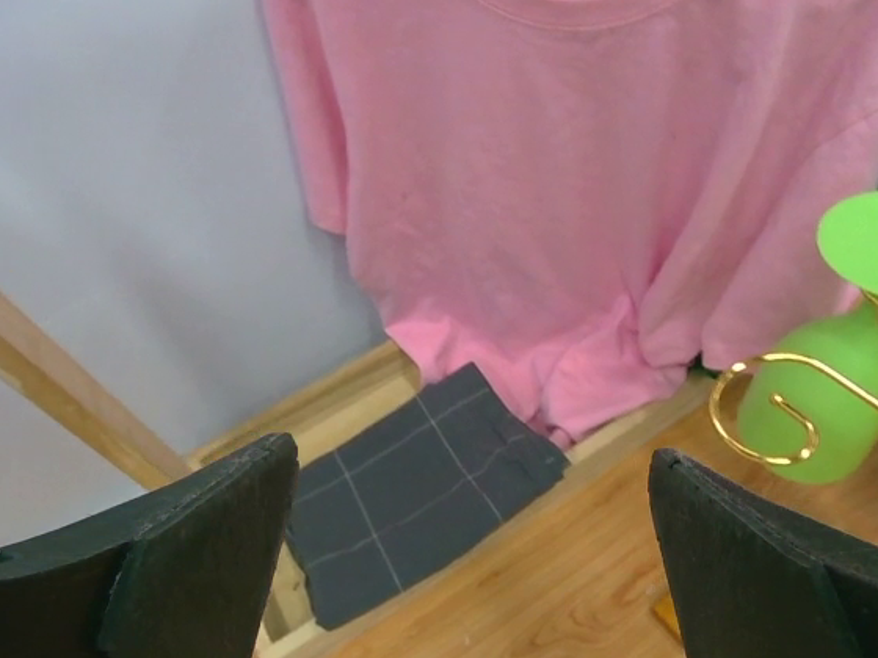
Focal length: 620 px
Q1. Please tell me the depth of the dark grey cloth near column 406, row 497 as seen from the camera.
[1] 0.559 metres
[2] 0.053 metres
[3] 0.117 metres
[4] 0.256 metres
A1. 1

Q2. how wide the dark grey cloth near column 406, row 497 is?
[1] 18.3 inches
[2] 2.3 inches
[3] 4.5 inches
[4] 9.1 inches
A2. 4

